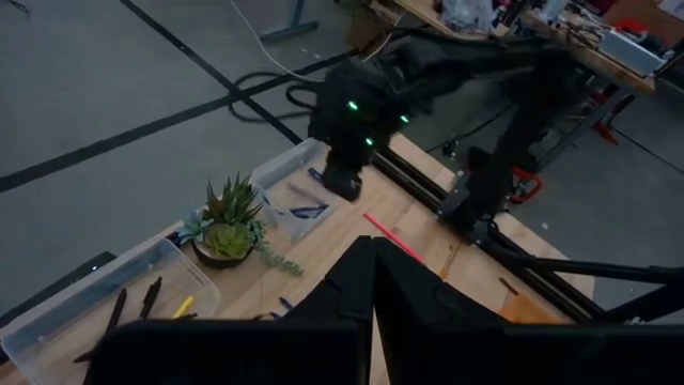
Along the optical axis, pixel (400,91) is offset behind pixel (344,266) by 1.1 ft.
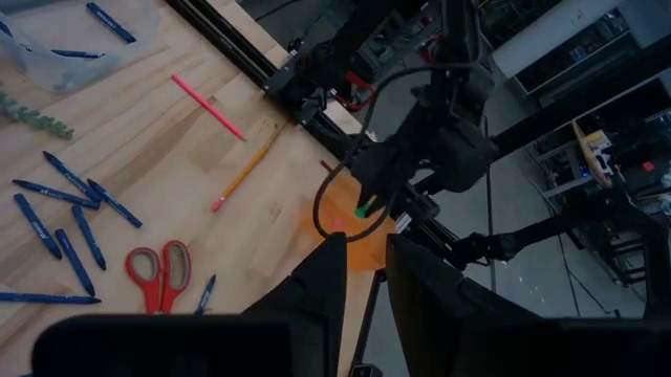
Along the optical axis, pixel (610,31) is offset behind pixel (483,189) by 4.7 ft.
